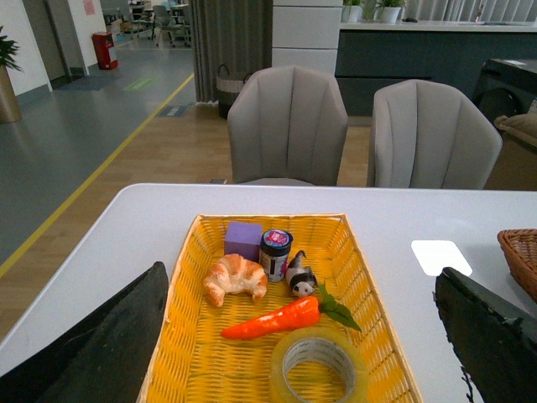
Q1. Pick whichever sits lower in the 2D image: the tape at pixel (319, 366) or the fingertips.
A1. the tape at pixel (319, 366)

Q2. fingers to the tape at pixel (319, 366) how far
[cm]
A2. 37.8

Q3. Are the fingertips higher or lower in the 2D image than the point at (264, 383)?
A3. higher

